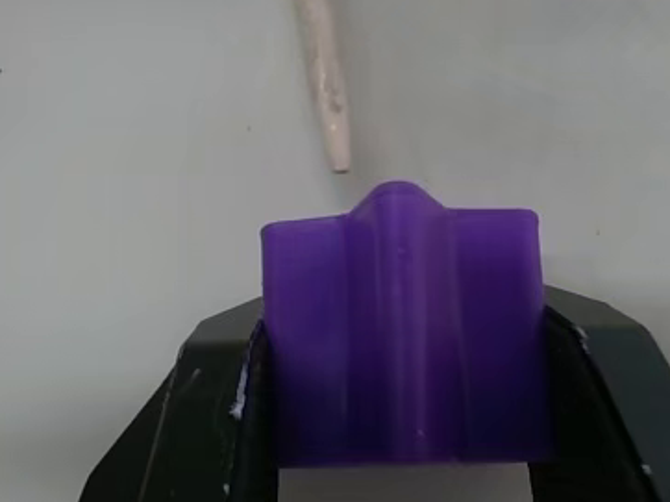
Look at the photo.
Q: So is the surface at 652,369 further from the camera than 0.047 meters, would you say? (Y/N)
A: Y
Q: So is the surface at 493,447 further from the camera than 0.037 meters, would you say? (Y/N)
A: Y
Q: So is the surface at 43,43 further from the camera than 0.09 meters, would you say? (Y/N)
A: Y
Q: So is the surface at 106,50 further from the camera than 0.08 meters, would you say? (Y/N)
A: Y
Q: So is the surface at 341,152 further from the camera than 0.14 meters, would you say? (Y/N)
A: N
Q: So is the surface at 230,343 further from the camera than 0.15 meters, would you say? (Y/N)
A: N
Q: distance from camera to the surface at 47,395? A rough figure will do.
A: 0.10 meters
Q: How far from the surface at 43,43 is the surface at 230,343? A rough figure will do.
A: 0.07 meters
